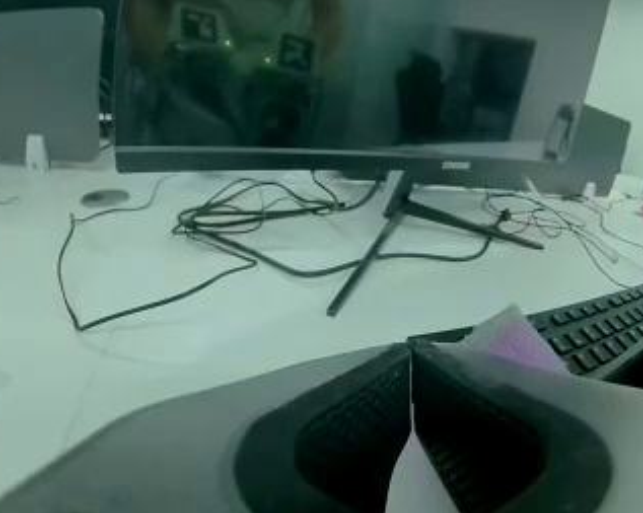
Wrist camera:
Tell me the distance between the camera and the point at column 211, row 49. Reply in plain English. Roughly 16.9 cm.
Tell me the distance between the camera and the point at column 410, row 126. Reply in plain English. Roughly 25.5 cm.
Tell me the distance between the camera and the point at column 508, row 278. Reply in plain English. Roughly 30.3 cm.
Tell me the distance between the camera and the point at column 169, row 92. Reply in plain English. Roughly 17.5 cm.
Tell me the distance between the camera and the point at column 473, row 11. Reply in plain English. Roughly 20.6 cm.
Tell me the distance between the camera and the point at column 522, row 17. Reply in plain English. Roughly 22.5 cm.
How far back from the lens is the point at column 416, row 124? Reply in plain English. 25.6 cm, roughly.
